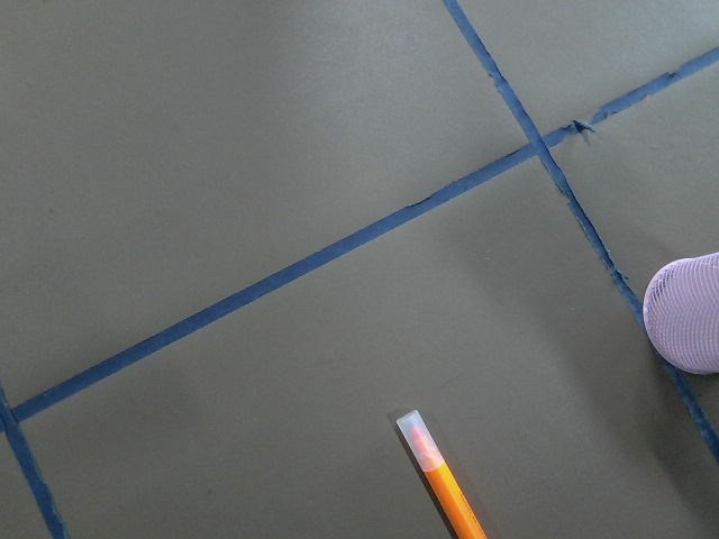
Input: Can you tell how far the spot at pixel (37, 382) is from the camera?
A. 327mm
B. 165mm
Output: A
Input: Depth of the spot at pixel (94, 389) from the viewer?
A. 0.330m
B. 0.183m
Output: A
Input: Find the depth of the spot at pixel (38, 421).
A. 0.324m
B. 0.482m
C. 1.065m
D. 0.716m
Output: A
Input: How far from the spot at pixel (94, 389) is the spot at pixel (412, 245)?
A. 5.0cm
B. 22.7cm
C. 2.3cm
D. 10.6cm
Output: B
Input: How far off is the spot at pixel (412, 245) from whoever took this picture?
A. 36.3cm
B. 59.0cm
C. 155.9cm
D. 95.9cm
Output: A
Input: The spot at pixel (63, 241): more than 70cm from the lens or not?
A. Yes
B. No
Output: B
